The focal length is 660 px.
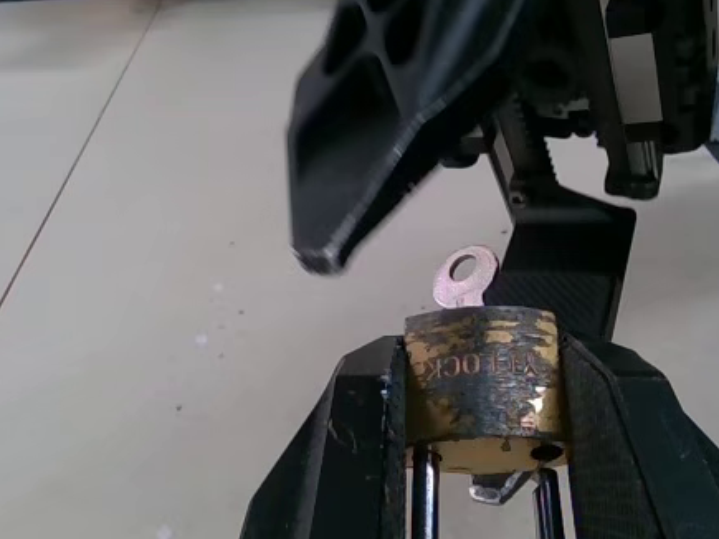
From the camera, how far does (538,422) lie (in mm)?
86

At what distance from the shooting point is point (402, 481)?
0.241 ft

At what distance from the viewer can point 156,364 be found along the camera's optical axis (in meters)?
0.280

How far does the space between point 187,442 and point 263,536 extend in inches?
7.74

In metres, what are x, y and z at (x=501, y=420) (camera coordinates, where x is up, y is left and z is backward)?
(-0.020, -0.019, -0.085)

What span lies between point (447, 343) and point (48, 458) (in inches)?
8.28

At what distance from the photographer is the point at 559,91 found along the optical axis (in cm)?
12.3

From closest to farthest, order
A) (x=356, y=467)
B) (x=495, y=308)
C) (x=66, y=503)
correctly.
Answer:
(x=356, y=467) < (x=495, y=308) < (x=66, y=503)

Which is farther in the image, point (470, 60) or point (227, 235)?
point (227, 235)

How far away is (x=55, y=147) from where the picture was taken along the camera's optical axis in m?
0.439

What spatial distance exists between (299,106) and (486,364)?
42mm

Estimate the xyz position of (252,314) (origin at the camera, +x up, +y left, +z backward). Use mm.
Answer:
(-21, 48, -298)

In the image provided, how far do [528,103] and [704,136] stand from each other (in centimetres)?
3.4

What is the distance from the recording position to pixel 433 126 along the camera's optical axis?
2.78 inches

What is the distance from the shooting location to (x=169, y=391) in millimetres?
268

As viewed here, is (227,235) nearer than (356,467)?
No

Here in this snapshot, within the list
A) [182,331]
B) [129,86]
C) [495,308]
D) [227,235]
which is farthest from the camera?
[129,86]

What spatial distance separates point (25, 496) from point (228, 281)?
0.124 m

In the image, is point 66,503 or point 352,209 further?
point 66,503

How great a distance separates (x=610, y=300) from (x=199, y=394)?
0.180 metres

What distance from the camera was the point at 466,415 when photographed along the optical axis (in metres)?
0.086

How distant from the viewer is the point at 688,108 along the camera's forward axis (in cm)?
11.4

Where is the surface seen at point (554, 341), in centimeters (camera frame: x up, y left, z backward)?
(-1.1, -2.9, -9.3)
